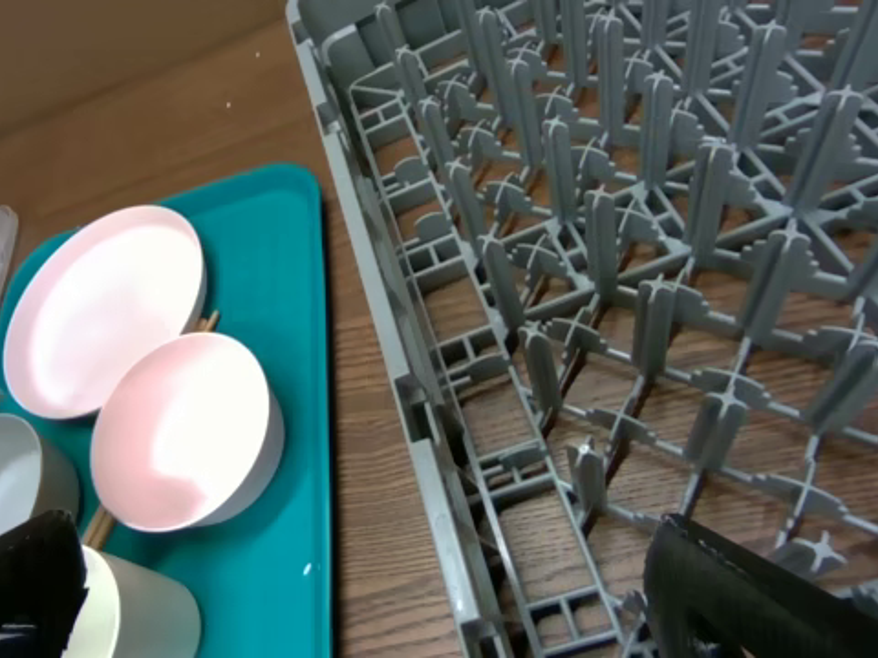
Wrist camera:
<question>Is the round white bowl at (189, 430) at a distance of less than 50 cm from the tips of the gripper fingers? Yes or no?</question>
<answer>Yes</answer>
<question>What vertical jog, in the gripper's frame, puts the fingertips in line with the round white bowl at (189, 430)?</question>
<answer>Down: 14.7 cm</answer>
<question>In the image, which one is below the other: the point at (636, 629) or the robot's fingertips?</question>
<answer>The point at (636, 629)</answer>
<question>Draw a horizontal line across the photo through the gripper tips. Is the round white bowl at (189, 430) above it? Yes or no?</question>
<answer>Yes</answer>
